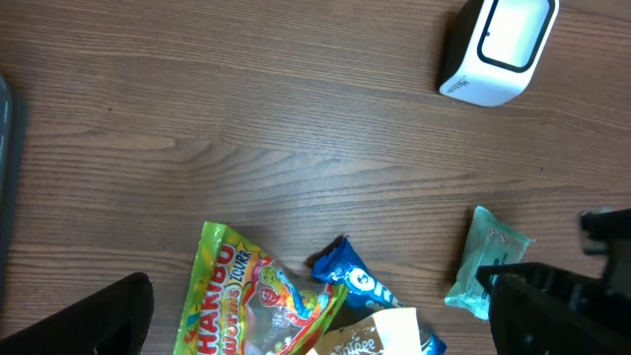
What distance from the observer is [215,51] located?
1.199 feet

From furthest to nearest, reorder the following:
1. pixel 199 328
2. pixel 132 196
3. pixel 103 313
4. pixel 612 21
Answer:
pixel 612 21 → pixel 132 196 → pixel 199 328 → pixel 103 313

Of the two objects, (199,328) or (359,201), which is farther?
(359,201)

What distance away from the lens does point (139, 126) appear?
34.7 centimetres

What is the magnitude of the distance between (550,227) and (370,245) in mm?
264

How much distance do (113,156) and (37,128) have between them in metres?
0.078

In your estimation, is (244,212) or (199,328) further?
(244,212)

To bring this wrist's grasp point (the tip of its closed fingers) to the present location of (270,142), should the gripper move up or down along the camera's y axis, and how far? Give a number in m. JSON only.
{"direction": "up", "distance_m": 0.076}

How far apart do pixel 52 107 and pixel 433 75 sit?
1.445ft

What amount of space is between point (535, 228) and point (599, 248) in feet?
0.560

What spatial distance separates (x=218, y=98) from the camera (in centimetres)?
36.4

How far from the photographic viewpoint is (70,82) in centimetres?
33.6

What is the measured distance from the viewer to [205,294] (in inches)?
13.00

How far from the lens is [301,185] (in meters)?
0.377

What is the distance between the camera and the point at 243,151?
367mm

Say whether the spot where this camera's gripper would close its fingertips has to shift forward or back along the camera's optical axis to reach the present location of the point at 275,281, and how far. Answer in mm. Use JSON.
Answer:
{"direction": "forward", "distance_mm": 222}

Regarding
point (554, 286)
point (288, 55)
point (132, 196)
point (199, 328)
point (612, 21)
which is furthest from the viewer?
point (612, 21)

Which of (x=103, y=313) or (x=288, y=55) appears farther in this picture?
(x=288, y=55)

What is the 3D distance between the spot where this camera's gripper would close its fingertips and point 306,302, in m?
0.234

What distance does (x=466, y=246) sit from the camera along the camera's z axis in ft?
1.327

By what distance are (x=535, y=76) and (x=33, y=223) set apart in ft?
2.096

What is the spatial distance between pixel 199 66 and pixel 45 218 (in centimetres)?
22.6

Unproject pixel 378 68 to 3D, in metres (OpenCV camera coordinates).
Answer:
(0.076, -0.138, 0.401)

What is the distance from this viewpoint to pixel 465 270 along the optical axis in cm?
38.7

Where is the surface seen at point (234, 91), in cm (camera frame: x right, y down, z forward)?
(-9.5, -10.1, 36.8)

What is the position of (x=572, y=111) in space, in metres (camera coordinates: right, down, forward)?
(0.365, -0.096, 0.453)

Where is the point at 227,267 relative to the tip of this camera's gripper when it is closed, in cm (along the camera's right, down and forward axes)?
(-9.3, 5.9, 23.7)
